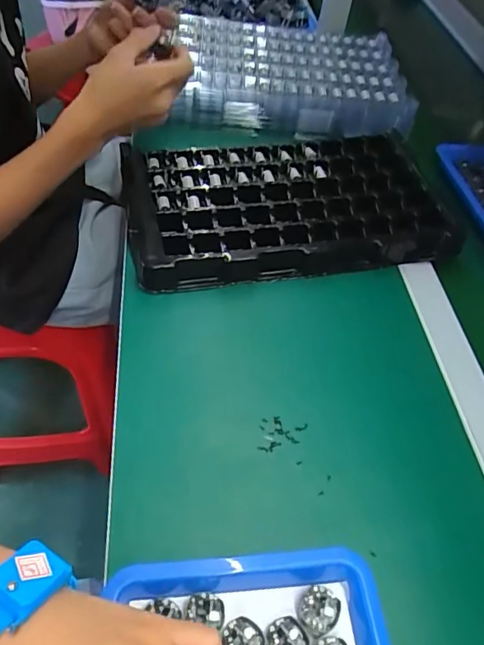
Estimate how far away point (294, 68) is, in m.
0.712
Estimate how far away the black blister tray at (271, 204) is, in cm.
58.3
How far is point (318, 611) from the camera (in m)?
0.325
